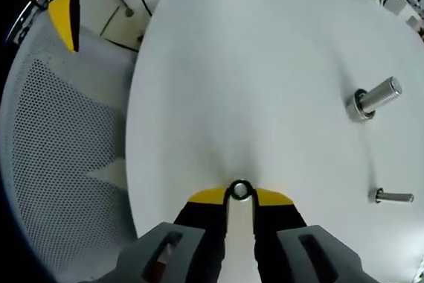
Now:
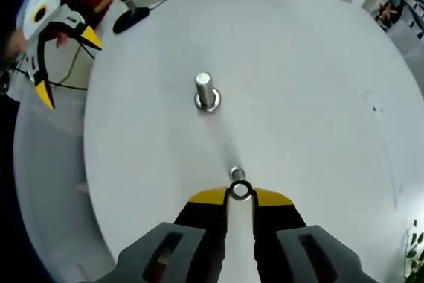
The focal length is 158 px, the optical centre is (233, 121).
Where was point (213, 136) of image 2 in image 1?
[360, 150]
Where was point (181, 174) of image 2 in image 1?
[323, 200]
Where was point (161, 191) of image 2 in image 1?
hidden
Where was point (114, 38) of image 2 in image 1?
out of view
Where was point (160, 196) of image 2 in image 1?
hidden
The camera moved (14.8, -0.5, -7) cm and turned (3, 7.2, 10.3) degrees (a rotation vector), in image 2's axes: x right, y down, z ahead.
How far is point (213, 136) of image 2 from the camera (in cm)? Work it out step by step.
Match in image 1: (360, 150)
Lens distortion: too large to triangulate
Estimated depth ≈ 21.0 cm
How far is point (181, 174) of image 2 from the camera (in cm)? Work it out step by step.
Match in image 1: (323, 200)
Lens distortion: too large to triangulate
Estimated depth ≈ 19.1 cm
